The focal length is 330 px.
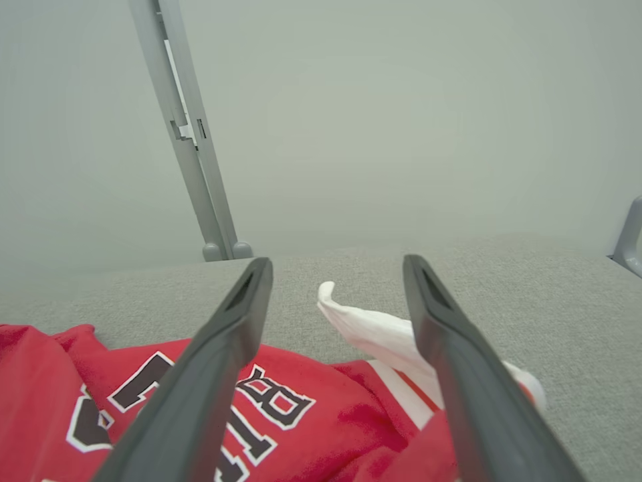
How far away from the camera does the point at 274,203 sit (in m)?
0.694

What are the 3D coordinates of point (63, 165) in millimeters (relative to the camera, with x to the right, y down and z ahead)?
(-515, -151, 654)

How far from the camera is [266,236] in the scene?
73.2 cm

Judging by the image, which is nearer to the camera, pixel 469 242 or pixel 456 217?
pixel 469 242

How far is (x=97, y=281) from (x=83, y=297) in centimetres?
3.9

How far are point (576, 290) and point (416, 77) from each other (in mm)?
441

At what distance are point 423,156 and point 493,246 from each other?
30.9 cm

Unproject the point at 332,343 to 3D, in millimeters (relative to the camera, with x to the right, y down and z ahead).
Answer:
(10, 84, 269)

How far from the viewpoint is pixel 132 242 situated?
740 millimetres

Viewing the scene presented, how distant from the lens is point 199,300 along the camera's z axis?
34.3 centimetres

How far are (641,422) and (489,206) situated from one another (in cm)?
57.0

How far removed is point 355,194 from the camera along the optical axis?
0.684 m

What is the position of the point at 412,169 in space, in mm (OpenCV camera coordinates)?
(186, -144, 660)

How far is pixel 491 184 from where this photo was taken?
2.227 feet

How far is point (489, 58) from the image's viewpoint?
1.864 feet

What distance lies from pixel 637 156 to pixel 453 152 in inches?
15.56

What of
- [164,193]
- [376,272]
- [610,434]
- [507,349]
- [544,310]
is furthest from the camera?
[164,193]

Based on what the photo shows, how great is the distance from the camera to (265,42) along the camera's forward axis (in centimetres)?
55.4

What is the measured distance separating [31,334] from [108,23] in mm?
543

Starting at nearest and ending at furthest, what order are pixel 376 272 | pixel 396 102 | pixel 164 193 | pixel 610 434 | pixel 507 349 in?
pixel 610 434
pixel 507 349
pixel 376 272
pixel 396 102
pixel 164 193

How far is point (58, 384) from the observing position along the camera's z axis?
20.2 cm

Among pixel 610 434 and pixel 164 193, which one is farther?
pixel 164 193

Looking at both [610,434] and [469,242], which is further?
[469,242]
